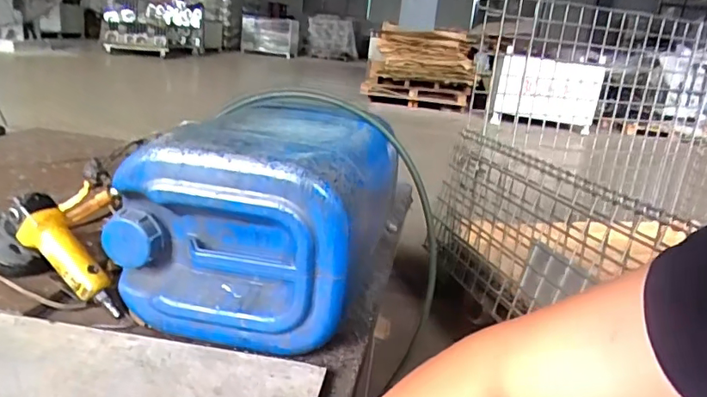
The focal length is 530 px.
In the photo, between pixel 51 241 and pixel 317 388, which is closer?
pixel 317 388

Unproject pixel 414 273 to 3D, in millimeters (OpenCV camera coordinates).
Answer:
(202, 251, 1763)

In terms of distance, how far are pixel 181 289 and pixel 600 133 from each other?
1.606m

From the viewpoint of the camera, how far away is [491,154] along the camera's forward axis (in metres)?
1.450

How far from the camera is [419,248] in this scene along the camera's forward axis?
1692 millimetres

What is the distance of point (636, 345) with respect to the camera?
256mm

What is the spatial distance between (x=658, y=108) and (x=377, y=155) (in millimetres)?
1535

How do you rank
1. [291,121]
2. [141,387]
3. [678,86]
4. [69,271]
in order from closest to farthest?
1. [141,387]
2. [69,271]
3. [291,121]
4. [678,86]

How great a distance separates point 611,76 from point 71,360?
1.752 metres

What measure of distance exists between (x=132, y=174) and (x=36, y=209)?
193mm

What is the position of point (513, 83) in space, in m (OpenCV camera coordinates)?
(0.492, -0.352, 1.621)

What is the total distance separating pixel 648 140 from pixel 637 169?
107 millimetres

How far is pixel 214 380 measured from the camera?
21.33 inches

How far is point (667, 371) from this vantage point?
0.247 m

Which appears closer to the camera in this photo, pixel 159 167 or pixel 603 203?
pixel 159 167

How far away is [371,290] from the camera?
83.1 cm

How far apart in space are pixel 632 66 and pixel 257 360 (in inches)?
66.15

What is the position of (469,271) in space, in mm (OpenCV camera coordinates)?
(325, 204, 1483)

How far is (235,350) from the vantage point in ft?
2.036

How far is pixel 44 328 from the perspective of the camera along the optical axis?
1.972 feet

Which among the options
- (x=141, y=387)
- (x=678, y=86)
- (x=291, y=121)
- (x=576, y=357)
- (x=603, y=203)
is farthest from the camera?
(x=678, y=86)

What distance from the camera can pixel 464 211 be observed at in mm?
1548

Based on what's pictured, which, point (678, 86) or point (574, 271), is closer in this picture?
point (574, 271)
